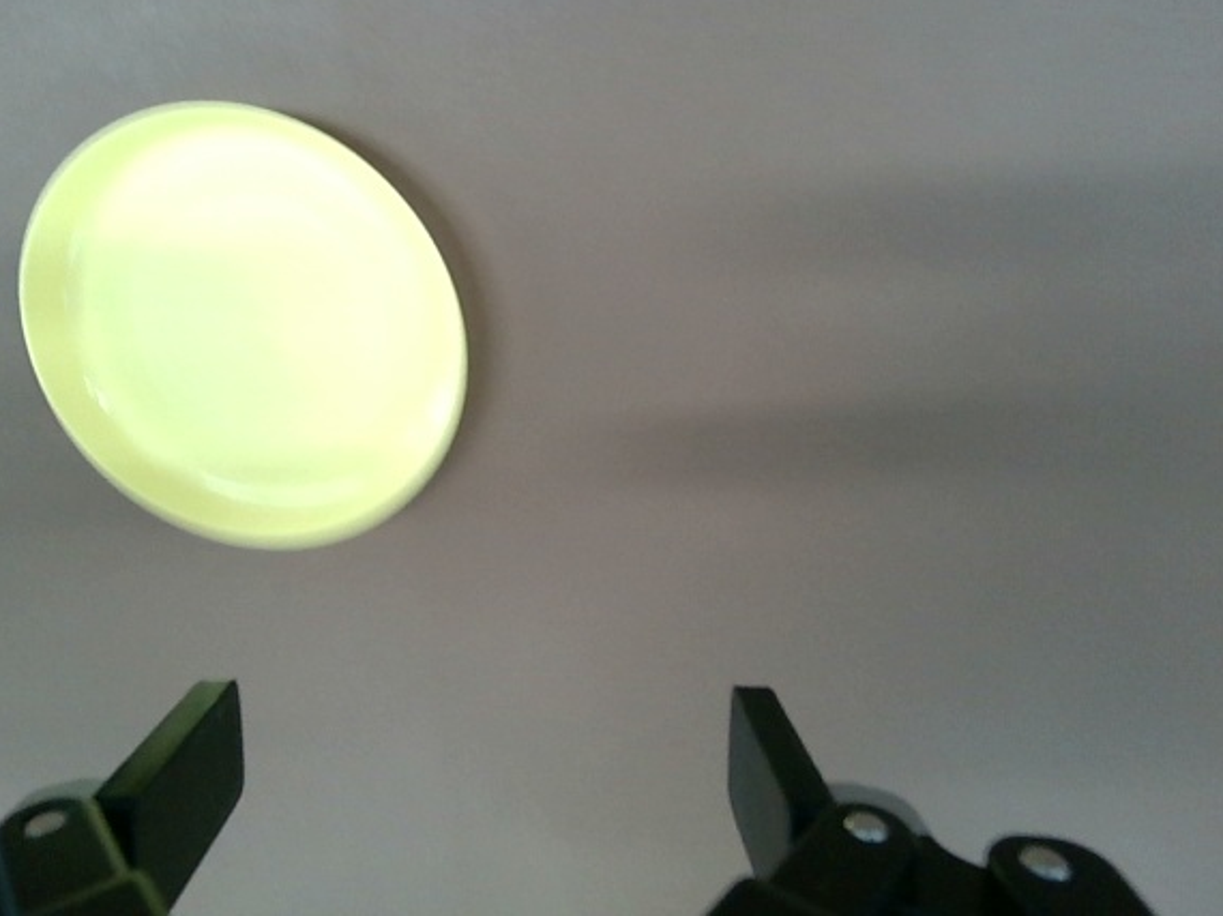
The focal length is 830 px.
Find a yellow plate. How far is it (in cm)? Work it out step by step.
Pixel: (241, 320)
Edge pixels: (72, 154), (412, 494)
Size in pixels = sqrt((412 - 72)^2 + (494 - 154)^2) = 481 px
Real size ≈ 19.1 cm
Distance from the camera = focal length * real size / size in pixels = 830 * 19.1 / 481 = 33.0 cm
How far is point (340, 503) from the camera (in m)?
0.370
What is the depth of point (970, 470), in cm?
35.3
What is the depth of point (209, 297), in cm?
34.9
